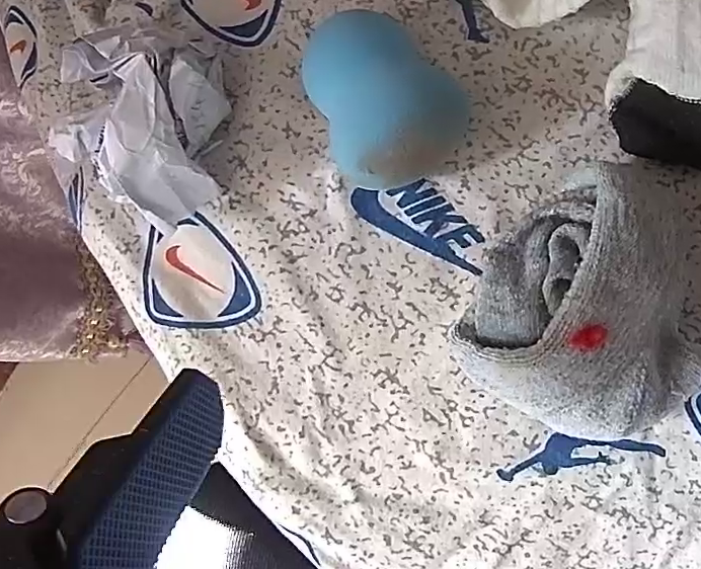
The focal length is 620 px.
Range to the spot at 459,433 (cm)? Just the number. 18.0
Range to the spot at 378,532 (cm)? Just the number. 18.4
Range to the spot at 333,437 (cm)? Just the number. 19.3
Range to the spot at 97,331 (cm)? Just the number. 45.0
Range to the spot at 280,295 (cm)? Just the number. 19.9
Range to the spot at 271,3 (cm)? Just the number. 20.4
